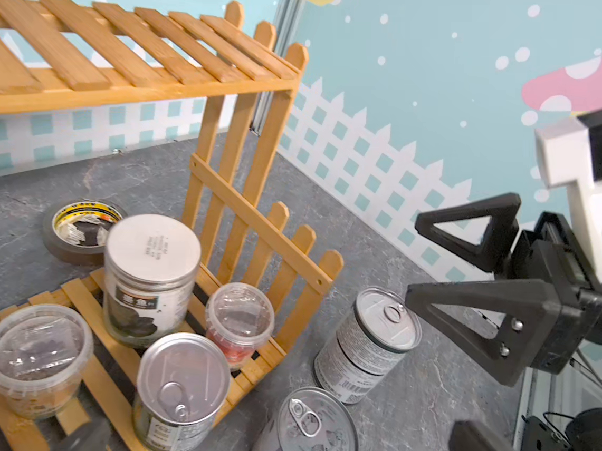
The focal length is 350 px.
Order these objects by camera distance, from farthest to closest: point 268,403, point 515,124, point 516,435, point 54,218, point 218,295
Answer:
point 515,124 > point 516,435 > point 54,218 > point 268,403 > point 218,295

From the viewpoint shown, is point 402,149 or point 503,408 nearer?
point 503,408

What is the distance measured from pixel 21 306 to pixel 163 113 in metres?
0.449

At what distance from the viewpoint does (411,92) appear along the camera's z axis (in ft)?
2.268

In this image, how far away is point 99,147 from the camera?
60.4 cm

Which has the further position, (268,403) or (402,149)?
(402,149)

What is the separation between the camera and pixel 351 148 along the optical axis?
79.2cm

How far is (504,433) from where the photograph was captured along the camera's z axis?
47.9 centimetres

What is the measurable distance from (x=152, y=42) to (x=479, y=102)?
57.9 cm

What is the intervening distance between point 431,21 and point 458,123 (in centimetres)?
16.8

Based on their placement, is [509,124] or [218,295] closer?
[218,295]

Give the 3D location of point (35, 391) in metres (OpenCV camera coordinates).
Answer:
(-0.187, 0.110, 0.229)

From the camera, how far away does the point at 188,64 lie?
216 mm

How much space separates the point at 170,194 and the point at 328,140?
39.4 centimetres

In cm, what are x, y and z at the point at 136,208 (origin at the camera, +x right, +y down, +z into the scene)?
(-24.8, -2.3, 51.3)

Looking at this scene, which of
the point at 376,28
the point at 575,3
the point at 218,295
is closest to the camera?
the point at 218,295

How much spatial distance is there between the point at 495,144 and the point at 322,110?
13.69 inches

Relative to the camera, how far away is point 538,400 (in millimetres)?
543

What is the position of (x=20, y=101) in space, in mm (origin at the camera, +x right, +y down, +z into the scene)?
(-116, -48, 139)

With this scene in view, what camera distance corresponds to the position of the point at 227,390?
282mm

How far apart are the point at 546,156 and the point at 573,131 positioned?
1.6cm

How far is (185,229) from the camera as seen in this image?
34.7 centimetres

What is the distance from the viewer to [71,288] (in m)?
0.359
